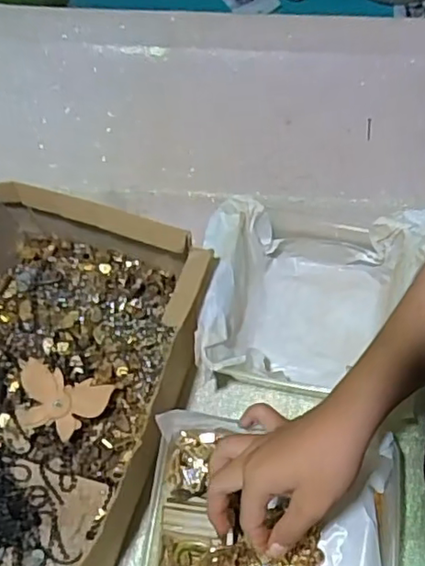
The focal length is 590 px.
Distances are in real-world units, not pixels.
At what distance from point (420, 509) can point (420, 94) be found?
0.45m

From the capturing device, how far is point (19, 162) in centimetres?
68.8

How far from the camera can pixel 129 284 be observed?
576mm

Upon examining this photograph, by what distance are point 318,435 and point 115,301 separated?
0.859 feet

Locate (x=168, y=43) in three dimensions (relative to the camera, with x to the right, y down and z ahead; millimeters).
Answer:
(-41, -266, 727)

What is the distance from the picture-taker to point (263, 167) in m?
0.66

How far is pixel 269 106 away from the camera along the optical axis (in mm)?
680

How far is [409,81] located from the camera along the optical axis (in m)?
0.66

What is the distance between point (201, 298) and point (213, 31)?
1.216 feet

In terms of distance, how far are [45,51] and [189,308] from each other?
1.345 ft

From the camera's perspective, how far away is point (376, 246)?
21.13 inches

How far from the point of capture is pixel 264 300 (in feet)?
1.96

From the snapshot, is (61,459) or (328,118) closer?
(61,459)

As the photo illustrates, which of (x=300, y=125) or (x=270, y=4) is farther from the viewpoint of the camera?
(x=270, y=4)

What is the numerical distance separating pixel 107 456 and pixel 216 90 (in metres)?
0.41

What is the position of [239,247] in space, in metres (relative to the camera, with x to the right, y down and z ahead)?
(0.028, -0.030, 0.544)

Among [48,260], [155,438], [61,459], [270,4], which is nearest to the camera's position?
[155,438]

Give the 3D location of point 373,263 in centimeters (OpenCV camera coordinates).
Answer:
(15.5, -1.8, 55.4)

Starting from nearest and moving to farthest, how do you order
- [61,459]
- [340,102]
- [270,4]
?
[61,459], [340,102], [270,4]

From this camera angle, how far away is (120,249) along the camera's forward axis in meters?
0.60

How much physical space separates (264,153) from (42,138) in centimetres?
24.0

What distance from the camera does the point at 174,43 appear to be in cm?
72.6
